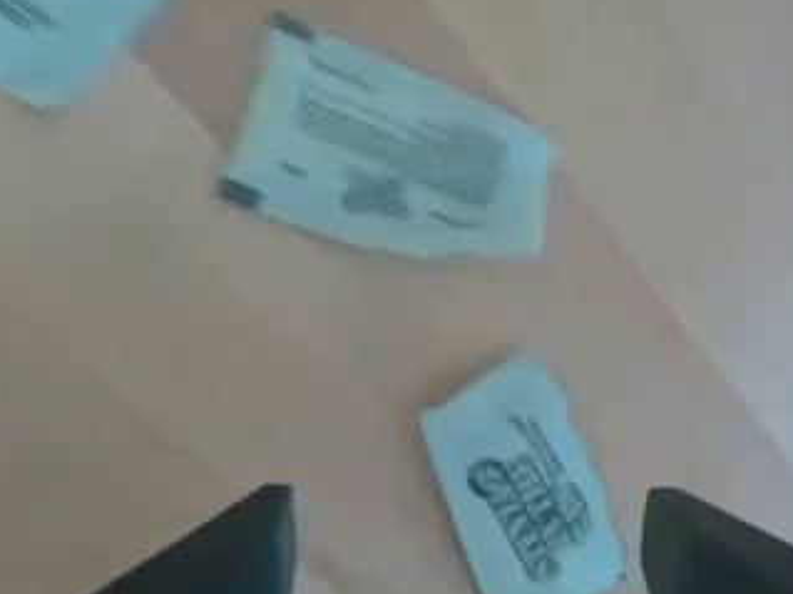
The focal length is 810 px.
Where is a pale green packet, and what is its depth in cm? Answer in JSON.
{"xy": [384, 160], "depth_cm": 14.5}
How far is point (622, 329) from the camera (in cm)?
16.6
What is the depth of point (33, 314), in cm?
13.3
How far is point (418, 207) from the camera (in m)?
0.149
